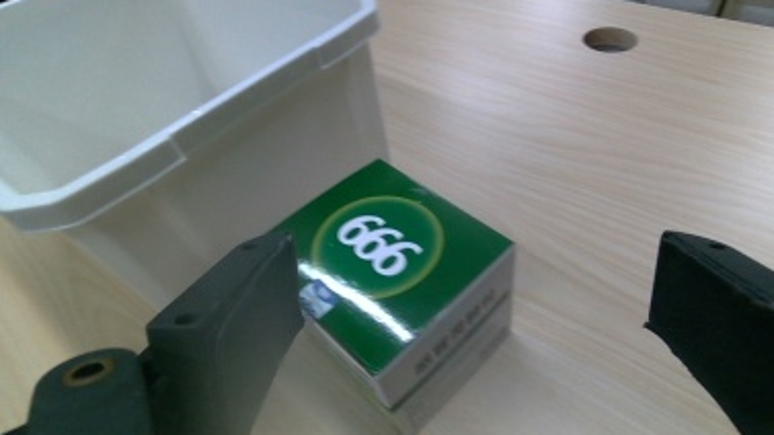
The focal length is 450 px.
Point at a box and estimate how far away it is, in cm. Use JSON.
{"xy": [407, 267], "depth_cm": 17.3}
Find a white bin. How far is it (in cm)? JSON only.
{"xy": [113, 64], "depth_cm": 32.7}
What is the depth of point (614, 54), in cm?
38.6
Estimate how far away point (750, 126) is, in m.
0.309
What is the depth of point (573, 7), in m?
0.451
